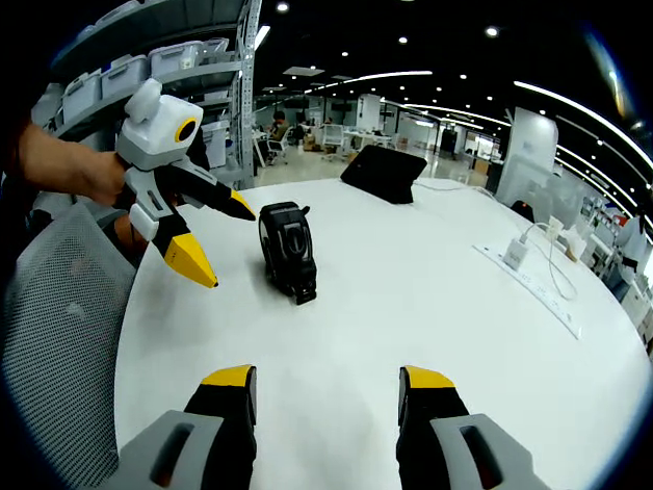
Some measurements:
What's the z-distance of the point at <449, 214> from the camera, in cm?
That's 50.4 cm.
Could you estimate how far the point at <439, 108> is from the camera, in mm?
Somewhere near 4663 mm.
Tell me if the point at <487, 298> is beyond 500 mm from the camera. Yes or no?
No.
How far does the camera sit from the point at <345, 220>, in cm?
About 41.8 cm.
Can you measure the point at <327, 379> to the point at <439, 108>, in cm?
It's about 673.4 cm.
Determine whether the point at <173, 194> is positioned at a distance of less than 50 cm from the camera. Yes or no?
Yes.
